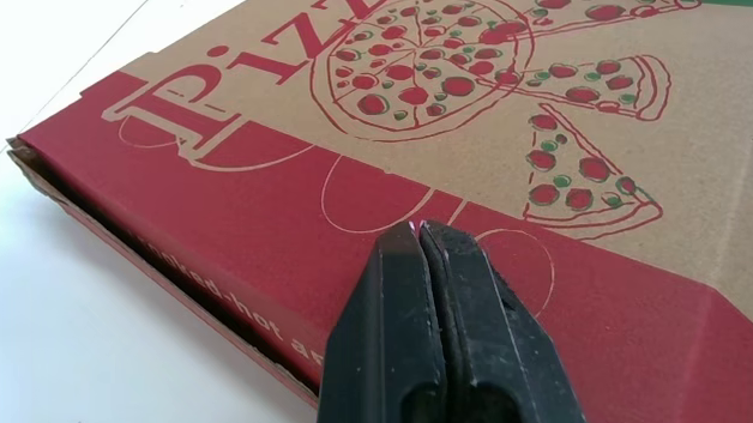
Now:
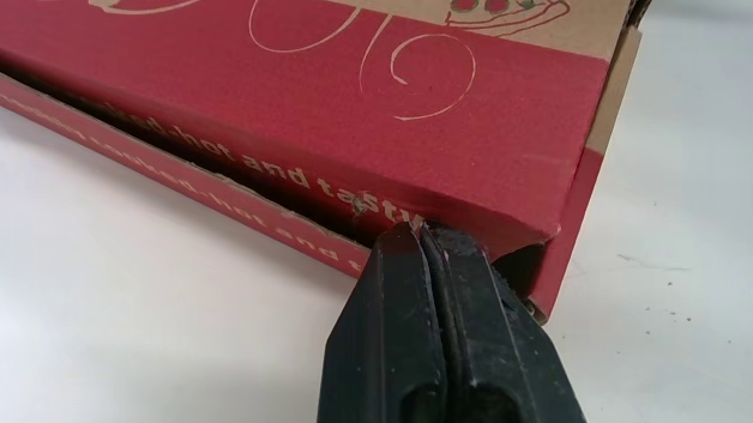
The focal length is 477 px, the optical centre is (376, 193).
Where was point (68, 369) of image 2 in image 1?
out of view
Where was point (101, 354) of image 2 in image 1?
out of view
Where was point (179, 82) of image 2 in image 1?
[263, 250]
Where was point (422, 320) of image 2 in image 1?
on the gripper
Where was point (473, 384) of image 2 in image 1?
on the gripper
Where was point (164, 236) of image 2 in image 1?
[211, 379]
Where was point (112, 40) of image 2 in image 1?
[198, 195]
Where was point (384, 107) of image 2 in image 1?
hidden
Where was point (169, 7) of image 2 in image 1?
[255, 166]
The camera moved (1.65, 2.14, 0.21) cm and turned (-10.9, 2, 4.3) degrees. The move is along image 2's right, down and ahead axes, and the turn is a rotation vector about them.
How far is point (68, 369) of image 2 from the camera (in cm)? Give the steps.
Same point in image 1: out of view, so can't triangulate
Estimated depth: about 14.9 cm
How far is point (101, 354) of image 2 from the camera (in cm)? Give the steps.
Same point in image 1: out of view, so can't triangulate
Estimated depth: about 15.2 cm
